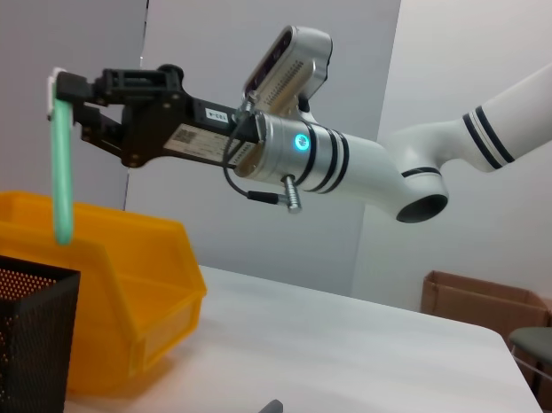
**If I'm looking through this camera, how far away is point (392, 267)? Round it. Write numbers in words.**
Two hundred seventy-six centimetres.

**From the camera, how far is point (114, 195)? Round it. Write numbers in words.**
Eighty-six centimetres.

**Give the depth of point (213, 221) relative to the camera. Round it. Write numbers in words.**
Ninety-one centimetres.

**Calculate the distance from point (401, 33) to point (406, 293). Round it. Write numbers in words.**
One hundred twenty-eight centimetres.

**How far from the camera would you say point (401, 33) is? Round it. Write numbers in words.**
Two hundred fifty-nine centimetres.

